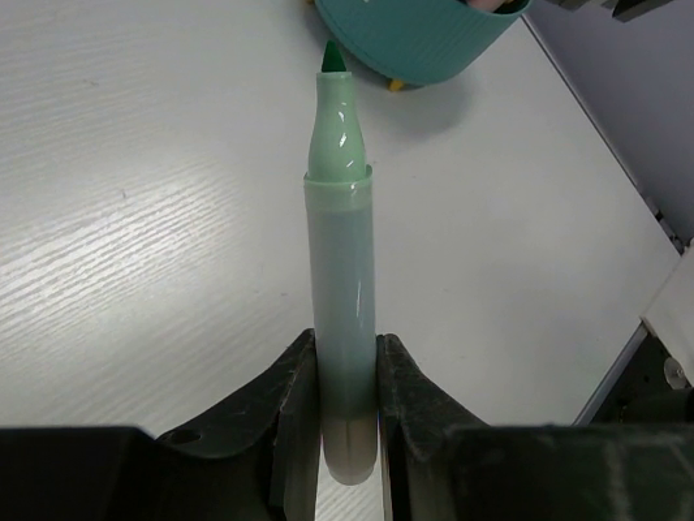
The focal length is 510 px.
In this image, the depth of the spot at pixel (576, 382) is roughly 376 millimeters.
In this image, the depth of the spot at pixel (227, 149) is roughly 308 millimeters.
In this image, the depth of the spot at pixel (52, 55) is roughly 280 millimeters.
